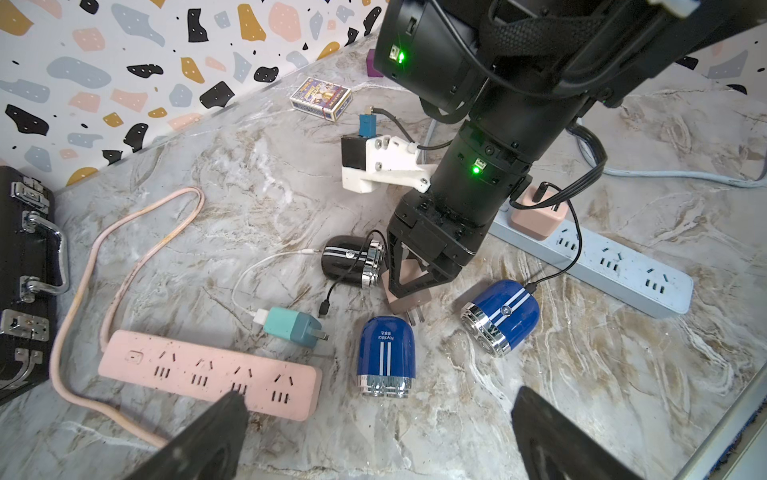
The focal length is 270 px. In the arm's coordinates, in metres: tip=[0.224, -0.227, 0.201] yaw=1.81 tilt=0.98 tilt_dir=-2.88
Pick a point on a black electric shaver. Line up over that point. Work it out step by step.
Black electric shaver: at (353, 259)
Where the gripper would land: (387, 406)
Offset right in the picture ≈ -0.034 m
Offset up in the picture ≈ 0.133 m
Picture right, in the arm's axes = (cos(yaw), sin(yaw)) = (cos(1.81), sin(1.81)) = (-0.237, 0.972)
Picture up, in the arm's axes = (-sin(yaw), cos(yaw)) = (-0.972, -0.237)
Move = offset right × picture right + offset up × picture up = -0.034 × (-0.237, 0.972) + 0.133 × (-0.972, -0.237) = (-0.121, -0.065) m
New position = tip + move = (0.224, -0.227) + (-0.121, -0.065) = (0.103, -0.292) m
Length of the move = √((-0.121)² + (-0.065)²) = 0.137 m
Lined up before moving (within 0.02 m)? 0.137 ≥ 0.02, so no
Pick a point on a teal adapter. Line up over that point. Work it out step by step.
Teal adapter: at (291, 328)
Where the gripper would land: (387, 406)
Offset right in the picture ≈ -0.092 m
Offset up in the picture ≈ 0.063 m
Picture right, in the arm's axes = (cos(yaw), sin(yaw)) = (cos(1.81), sin(1.81)) = (-0.237, 0.972)
Picture up, in the arm's axes = (-sin(yaw), cos(yaw)) = (-0.972, -0.237)
Move = offset right × picture right + offset up × picture up = -0.092 × (-0.237, 0.972) + 0.063 × (-0.972, -0.237) = (-0.039, -0.104) m
New position = tip + move = (0.224, -0.227) + (-0.039, -0.104) = (0.185, -0.331) m
Length of the move = √((-0.039)² + (-0.104)²) = 0.111 m
Lined up before moving (within 0.02 m)? 0.111 ≥ 0.02, so no
